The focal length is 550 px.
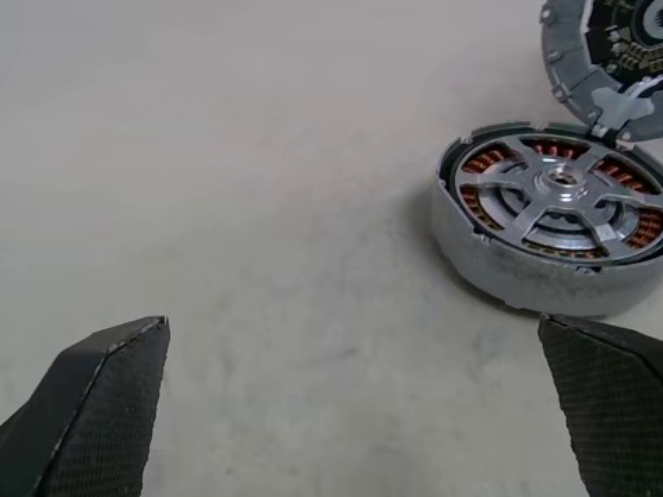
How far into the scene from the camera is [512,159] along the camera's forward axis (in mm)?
226

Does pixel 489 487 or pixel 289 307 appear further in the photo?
pixel 289 307

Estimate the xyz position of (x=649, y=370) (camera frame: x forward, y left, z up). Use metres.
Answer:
(0.074, -0.042, -0.016)

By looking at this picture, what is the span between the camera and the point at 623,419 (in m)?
0.08

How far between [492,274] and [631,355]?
121 millimetres

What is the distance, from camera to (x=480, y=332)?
7.77 inches

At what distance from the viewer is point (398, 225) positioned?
9.38 inches

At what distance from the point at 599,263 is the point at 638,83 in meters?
0.09

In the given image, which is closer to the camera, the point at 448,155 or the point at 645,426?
the point at 645,426

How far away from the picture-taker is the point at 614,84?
0.749 feet

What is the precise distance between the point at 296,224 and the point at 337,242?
20 mm

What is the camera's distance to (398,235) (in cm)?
23.4

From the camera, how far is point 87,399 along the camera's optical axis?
0.209ft

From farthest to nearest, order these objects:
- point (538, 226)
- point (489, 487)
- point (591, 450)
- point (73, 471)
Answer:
point (538, 226) → point (489, 487) → point (591, 450) → point (73, 471)

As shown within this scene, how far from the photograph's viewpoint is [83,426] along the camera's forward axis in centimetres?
6.2

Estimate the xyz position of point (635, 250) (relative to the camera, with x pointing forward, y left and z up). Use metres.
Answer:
(0.192, -0.103, -0.001)
